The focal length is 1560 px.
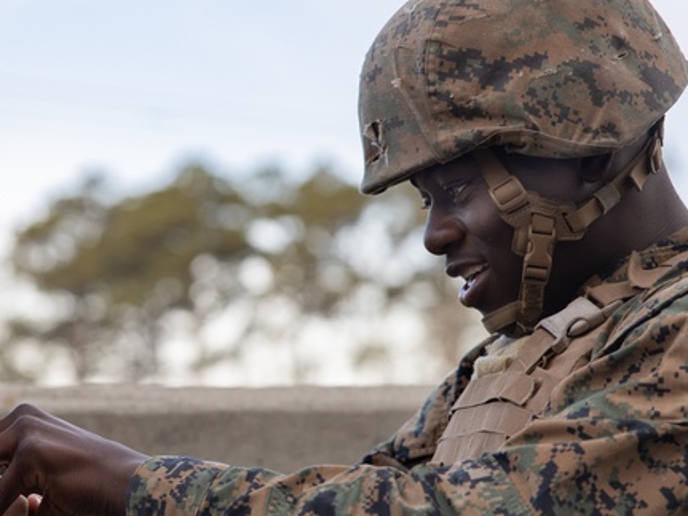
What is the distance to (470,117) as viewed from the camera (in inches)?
121

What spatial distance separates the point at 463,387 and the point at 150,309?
2772 centimetres

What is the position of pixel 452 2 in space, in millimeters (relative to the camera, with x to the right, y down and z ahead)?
(210, -500, 3135)

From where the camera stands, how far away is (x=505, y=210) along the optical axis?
3.08 m

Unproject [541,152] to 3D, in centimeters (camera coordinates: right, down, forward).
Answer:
(37, -20, 302)

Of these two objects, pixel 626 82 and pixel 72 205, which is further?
pixel 72 205

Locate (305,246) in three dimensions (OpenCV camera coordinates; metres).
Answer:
(-0.81, -0.23, 33.07)

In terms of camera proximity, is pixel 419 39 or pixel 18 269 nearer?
pixel 419 39

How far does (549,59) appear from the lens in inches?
120

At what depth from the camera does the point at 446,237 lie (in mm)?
3148

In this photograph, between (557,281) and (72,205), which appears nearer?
(557,281)

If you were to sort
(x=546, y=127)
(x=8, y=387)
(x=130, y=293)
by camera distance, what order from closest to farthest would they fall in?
1. (x=546, y=127)
2. (x=8, y=387)
3. (x=130, y=293)

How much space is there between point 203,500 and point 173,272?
29.1 m

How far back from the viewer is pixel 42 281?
31.2 meters

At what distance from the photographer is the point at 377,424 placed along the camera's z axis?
4.71 metres

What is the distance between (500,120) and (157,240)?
29.5 m

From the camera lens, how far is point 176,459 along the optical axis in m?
2.85

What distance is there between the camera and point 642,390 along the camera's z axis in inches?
107

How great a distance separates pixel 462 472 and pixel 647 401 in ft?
1.10

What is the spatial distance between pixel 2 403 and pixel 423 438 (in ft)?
5.24

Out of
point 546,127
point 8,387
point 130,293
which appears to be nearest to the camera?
point 546,127

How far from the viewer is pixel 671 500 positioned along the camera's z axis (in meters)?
2.63

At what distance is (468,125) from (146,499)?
948 millimetres
